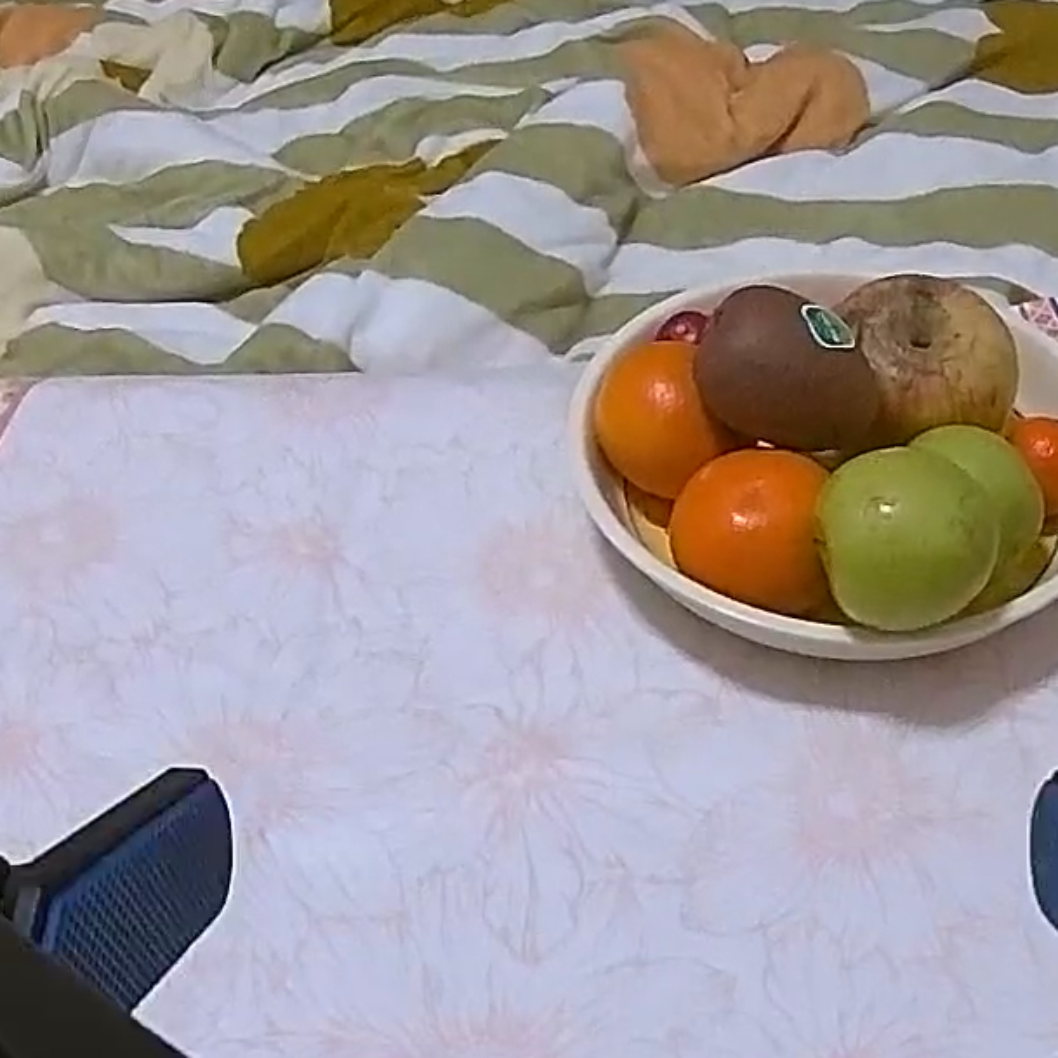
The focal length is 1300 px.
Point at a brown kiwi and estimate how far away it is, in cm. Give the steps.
Location: (780, 367)
Edges: (703, 333), (879, 417)
Span in the image = sqrt((879 - 703)**2 + (417 - 333)**2) = 195 px
Real span ~ 6.4 cm
Depth = focal length * real span / span in the image = 1300 * 6.4 / 195 = 42.7 cm
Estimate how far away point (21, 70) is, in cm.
114.4
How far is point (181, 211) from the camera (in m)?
0.97
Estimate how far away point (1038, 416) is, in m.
0.49
